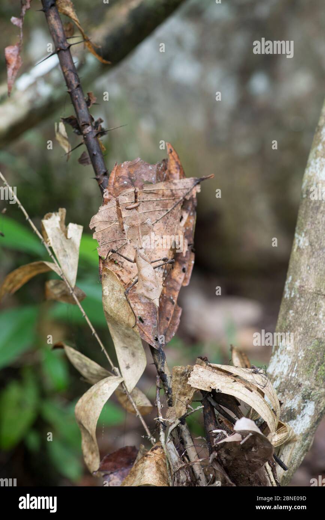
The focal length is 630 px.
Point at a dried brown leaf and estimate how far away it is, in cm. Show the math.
Pixel: (165, 222)
Endpoints: (143, 161), (156, 346)
Size in pixels = √((156 - 143)² + (346 - 161)²) = 185 px
True size ≈ 10.1 cm
Depth = focal length × true size / size in pixels = 630 × 10.1 / 185 = 34.4 cm
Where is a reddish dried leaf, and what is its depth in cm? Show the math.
Pixel: (117, 465)
Endpoints: (104, 485), (134, 446)
Size in pixels = √((134 - 104)² + (485 - 446)²) = 49 px
True size ≈ 2.7 cm
Depth = focal length × true size / size in pixels = 630 × 2.7 / 49 = 34.7 cm
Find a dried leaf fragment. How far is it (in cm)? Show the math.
Pixel: (122, 329)
Endpoints: (107, 269), (134, 387)
Size in pixels = √((134 - 107)² + (387 - 269)²) = 121 px
True size ≈ 6.4 cm
Depth = focal length × true size / size in pixels = 630 × 6.4 / 121 = 33.3 cm
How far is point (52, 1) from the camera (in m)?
0.355
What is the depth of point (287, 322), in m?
0.352
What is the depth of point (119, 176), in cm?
33.9
